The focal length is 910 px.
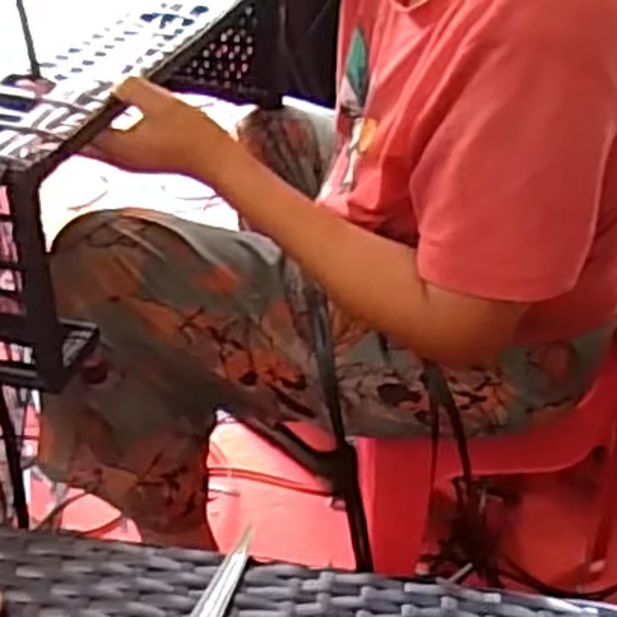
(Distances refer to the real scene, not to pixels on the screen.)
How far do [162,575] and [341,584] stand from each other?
0.107 metres

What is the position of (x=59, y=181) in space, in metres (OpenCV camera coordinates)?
(-0.528, -0.270, 1.996)

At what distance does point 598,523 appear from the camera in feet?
3.722

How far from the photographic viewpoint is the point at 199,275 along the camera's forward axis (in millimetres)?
865

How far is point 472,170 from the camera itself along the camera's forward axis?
0.643 meters

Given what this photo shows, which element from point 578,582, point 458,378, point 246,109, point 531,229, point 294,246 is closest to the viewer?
point 531,229

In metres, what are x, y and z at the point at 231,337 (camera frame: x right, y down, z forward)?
(-0.072, 0.027, 0.865)

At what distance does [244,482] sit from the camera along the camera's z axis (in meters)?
1.277

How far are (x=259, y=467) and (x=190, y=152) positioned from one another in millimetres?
672

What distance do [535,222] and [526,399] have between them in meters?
0.237

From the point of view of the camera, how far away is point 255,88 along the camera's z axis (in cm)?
124.6

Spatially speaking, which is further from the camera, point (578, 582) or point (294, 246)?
point (578, 582)

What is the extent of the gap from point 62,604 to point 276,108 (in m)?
0.838

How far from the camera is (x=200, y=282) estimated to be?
0.865 m

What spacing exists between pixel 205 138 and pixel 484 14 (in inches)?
9.27

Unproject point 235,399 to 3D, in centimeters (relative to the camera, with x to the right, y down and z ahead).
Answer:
(-7.2, 9.1, 91.5)

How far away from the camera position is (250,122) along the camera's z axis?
123.2cm

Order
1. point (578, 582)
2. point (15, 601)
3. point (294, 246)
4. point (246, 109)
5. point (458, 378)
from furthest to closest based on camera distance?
point (246, 109)
point (578, 582)
point (458, 378)
point (294, 246)
point (15, 601)

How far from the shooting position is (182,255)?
86.9 cm

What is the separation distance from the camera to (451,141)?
2.131ft

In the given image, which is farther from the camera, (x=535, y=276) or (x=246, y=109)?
(x=246, y=109)

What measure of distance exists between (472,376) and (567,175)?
0.810ft

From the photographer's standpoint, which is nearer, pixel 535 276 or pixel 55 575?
pixel 55 575
